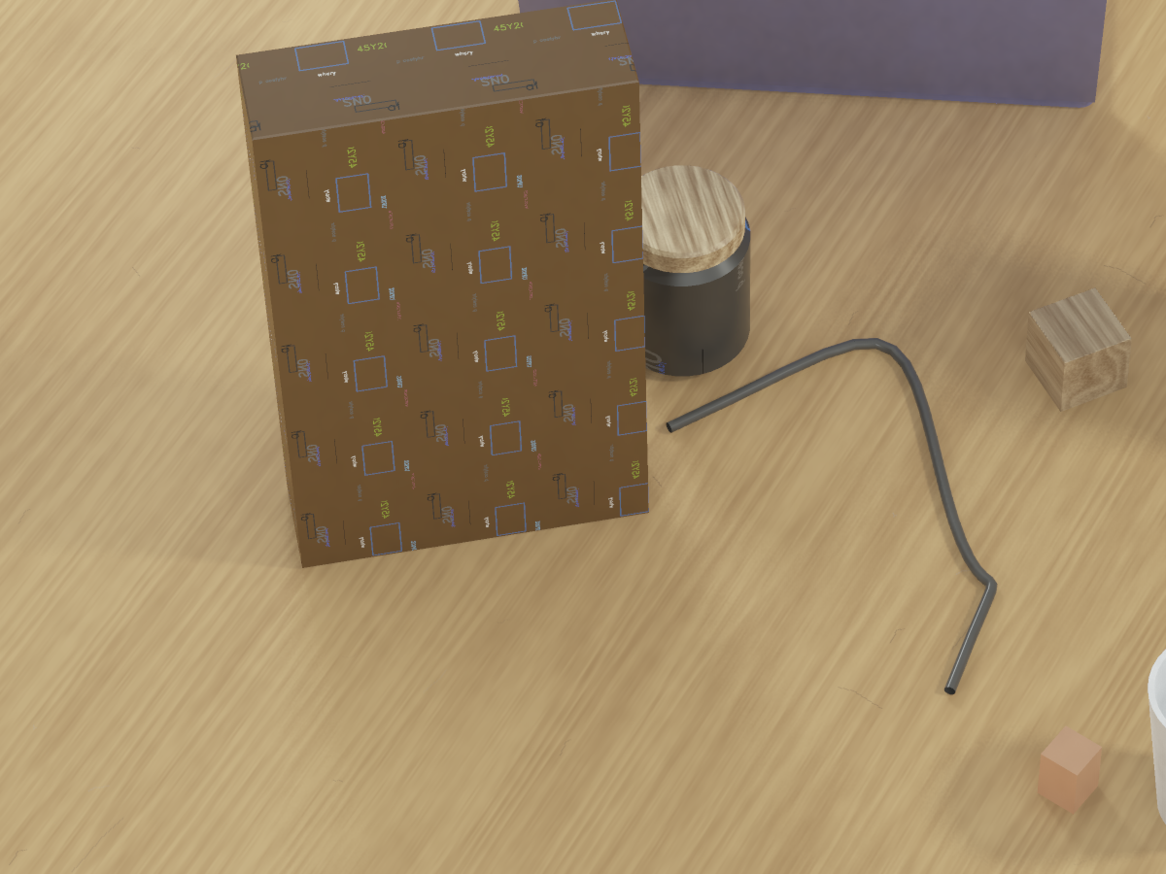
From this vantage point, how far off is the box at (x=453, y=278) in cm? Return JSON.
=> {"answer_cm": 214}
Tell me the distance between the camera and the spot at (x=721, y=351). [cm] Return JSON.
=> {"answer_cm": 234}
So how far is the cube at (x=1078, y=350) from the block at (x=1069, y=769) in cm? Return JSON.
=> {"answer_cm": 26}
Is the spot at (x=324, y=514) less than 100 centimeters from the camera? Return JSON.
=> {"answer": false}
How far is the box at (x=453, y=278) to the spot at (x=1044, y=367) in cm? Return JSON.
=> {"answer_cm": 36}
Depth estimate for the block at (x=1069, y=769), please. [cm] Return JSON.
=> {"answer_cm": 215}
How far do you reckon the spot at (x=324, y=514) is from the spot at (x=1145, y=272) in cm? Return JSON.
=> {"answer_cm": 47}
